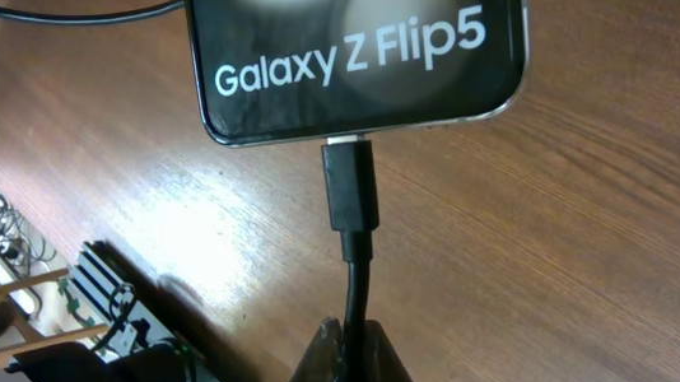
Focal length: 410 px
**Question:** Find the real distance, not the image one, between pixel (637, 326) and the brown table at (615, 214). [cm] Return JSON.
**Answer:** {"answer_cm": 7.8}

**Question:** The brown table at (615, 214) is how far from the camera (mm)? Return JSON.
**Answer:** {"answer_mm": 281}

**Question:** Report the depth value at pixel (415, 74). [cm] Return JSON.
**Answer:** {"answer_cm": 7.2}

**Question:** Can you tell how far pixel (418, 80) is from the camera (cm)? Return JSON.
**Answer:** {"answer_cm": 7.2}

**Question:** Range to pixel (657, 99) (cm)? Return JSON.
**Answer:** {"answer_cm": 27.2}

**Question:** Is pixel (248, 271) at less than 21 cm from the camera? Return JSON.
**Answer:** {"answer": false}

